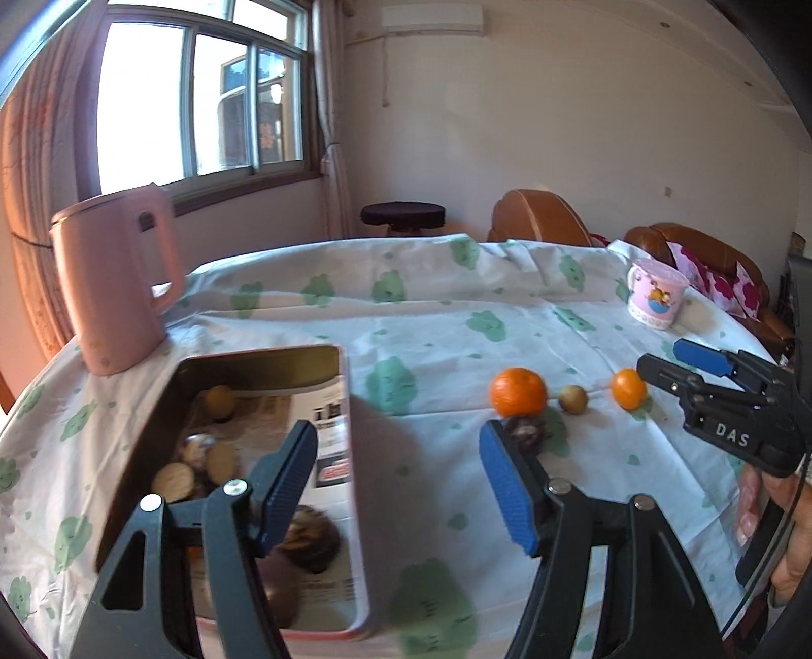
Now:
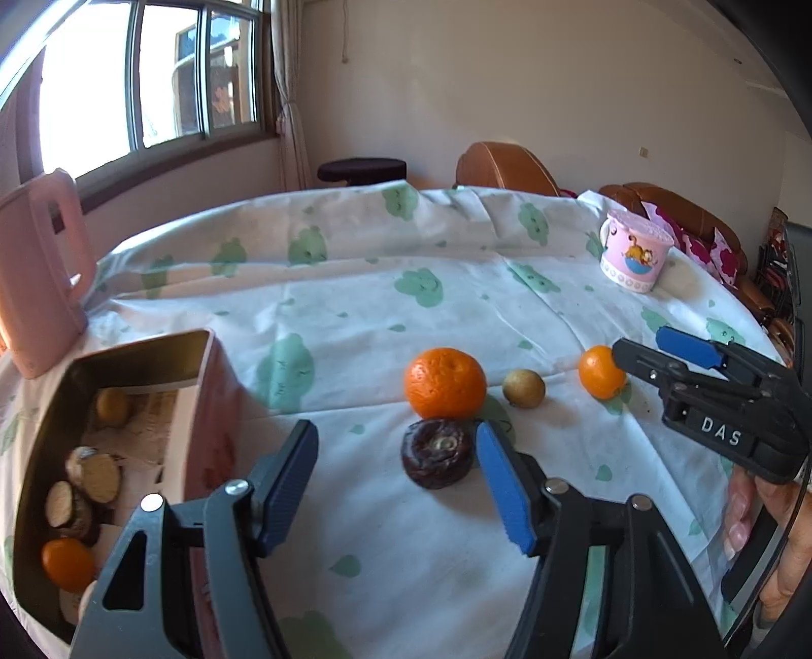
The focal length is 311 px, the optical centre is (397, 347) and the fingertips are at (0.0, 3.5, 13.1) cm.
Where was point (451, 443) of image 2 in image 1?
[531, 429]
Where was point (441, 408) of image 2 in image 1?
[520, 407]
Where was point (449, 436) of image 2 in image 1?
[528, 425]
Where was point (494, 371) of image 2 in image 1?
[549, 388]
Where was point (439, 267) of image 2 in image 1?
[499, 310]
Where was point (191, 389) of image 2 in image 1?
[307, 395]
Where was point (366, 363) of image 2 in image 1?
[455, 380]
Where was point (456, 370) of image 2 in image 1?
[529, 382]
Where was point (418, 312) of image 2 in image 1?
[488, 345]
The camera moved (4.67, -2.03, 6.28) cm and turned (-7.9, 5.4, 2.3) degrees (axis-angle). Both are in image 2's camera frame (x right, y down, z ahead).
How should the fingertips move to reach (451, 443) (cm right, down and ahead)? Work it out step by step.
Match in image 1: (531, 429)
Lens distortion: too large to triangulate
Depth ≈ 14.2 cm
Right of the camera ≈ 2.6 cm
Down from the camera ≈ 4.6 cm
From the fingertips = (right, down, depth) − fingertips = (2.6, 4.6, 14.2) − (0.0, 3.5, 13.1) = (2.6, 1.1, 1.1) cm
If I closed now, would that point be between the fingertips? maybe
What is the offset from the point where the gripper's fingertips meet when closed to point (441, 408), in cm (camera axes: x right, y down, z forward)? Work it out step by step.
Match in image 1: (520, 407)
Lens distortion: too large to triangulate
Depth ≈ 15.8 cm
Right of the camera = (x − centre x) × depth ÷ focal length = (441 − 397) × 15.8 ÷ 311 = 2.2 cm
Down from the camera = (y − centre y) × depth ÷ focal length = (408 − 347) × 15.8 ÷ 311 = 3.1 cm
From the fingertips = (right, down, depth) − fingertips = (2.2, 3.1, 15.8) − (0.0, 3.5, 13.1) = (2.2, -0.4, 2.7) cm
If I closed now, would that point be between the fingertips? no
